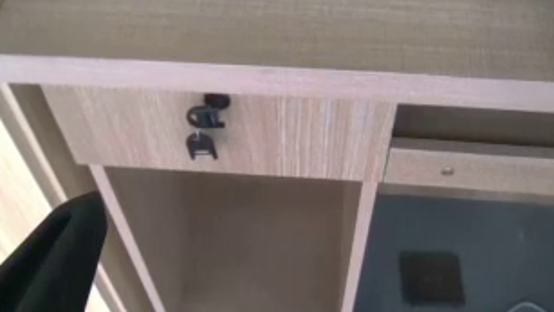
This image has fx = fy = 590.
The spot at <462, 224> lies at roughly 47 in from the camera.
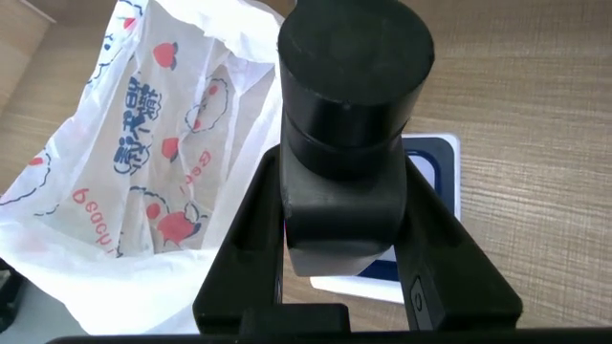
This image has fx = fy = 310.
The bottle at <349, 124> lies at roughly 2 in from the camera.
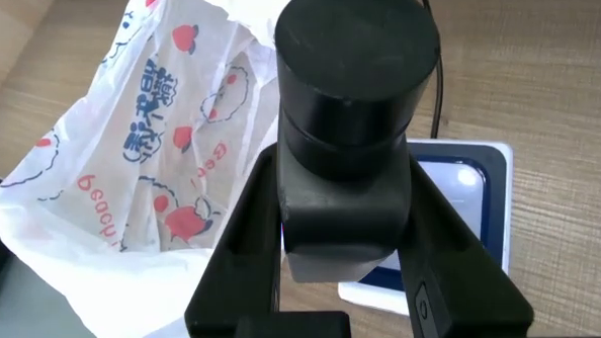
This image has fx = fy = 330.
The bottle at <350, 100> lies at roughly 2 in from the camera.
